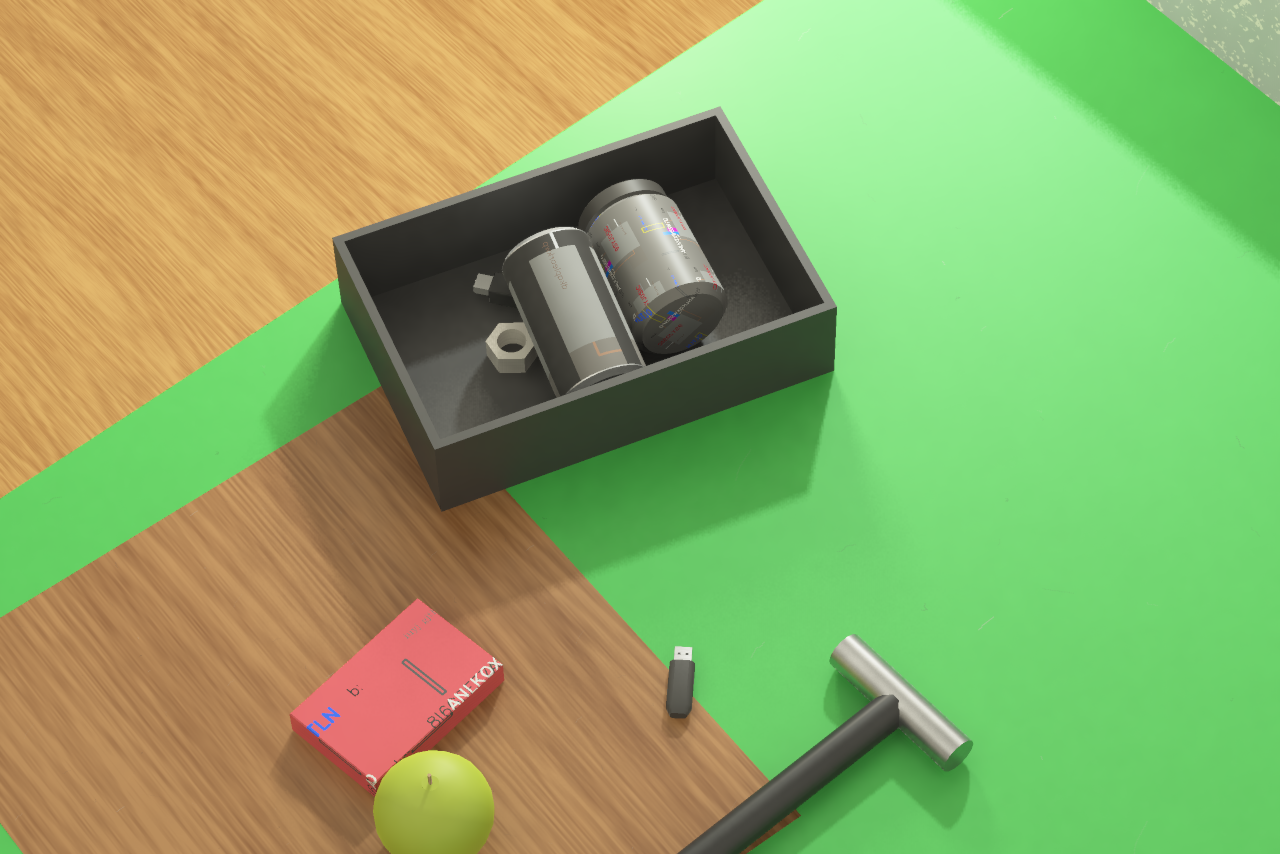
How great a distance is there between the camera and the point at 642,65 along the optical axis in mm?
3711

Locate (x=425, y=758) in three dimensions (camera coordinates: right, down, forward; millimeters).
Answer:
(-137, 212, 2271)

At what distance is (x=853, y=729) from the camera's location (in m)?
2.326

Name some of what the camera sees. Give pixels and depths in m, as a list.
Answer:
- jar (653, 266): 2.487 m
- USB stick (680, 683): 2.366 m

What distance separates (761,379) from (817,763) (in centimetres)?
31.5

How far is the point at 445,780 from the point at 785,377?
426 millimetres

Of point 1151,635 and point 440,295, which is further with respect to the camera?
point 440,295

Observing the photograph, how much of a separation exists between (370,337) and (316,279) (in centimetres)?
106.9

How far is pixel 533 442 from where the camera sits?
8.012 ft

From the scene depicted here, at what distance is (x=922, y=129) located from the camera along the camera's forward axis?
2.655 m

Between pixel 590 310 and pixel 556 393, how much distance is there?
0.063m

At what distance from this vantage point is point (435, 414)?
2.507m

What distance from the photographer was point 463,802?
2253 millimetres

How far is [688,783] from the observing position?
91.87 inches

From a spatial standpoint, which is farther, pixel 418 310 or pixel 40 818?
pixel 418 310

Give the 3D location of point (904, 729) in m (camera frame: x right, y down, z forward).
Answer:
(0.174, 0.199, 2.338)

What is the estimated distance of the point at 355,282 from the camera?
248.5cm

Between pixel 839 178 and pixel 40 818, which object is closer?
pixel 40 818
